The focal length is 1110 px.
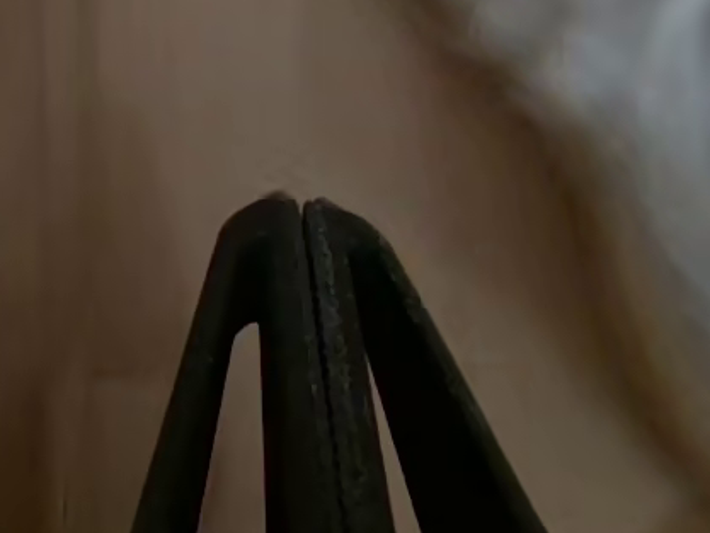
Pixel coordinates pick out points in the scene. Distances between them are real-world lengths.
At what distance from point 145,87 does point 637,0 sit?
0.097 m

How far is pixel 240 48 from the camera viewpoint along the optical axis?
229mm

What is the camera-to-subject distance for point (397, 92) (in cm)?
23.0

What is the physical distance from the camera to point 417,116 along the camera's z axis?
23.0cm

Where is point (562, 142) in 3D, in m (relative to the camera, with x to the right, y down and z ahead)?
(0.040, -0.024, 0.226)

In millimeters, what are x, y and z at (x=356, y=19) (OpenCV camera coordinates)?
(-1, -50, 228)

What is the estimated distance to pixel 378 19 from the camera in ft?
0.749

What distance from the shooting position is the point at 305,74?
229 millimetres

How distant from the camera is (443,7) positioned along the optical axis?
0.228 metres

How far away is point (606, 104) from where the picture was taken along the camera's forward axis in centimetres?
21.5

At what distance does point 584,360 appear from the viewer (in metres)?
0.235

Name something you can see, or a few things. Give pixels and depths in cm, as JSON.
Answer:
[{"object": "box floor", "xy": [169, 82], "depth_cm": 23.0}]
